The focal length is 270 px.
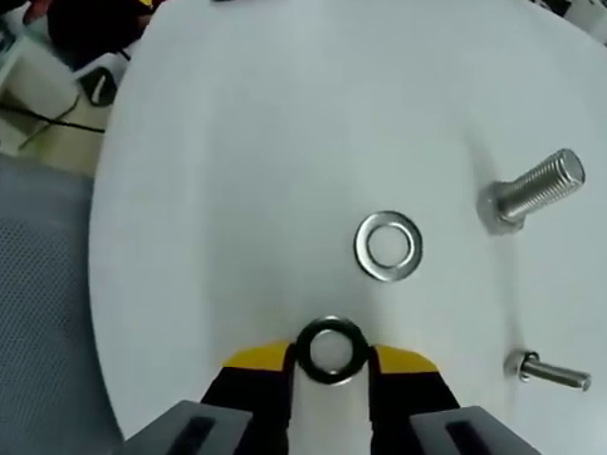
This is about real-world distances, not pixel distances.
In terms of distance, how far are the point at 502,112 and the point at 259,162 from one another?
0.573 ft

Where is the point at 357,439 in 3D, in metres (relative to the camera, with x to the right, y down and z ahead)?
(0.026, 0.110, 0.104)

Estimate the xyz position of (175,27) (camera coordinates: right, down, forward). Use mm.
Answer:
(-138, -209, 196)

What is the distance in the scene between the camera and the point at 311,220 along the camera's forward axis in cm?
13.4

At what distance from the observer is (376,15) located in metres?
0.172

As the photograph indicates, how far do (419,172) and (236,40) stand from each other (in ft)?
0.578

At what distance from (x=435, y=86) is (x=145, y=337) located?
9.66 inches

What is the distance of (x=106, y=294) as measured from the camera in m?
0.135

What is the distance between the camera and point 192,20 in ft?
0.637

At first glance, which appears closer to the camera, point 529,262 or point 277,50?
point 529,262

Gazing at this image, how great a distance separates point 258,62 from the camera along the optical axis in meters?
0.165

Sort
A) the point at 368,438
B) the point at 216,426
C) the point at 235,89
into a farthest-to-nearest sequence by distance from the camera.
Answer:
the point at 235,89 > the point at 368,438 > the point at 216,426

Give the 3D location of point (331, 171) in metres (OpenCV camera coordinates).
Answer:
(0.015, -0.030, 0.139)

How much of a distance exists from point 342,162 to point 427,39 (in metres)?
0.147

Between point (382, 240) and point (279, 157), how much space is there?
2.79 inches

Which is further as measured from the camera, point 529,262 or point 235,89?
point 235,89

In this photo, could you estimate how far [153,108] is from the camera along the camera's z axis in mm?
165

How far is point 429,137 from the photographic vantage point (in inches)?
5.49

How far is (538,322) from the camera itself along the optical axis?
0.349ft

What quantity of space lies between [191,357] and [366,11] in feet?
0.950

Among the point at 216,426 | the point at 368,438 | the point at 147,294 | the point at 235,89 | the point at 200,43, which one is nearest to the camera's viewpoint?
the point at 216,426

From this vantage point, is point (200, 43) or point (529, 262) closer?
point (529, 262)

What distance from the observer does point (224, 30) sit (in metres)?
0.181
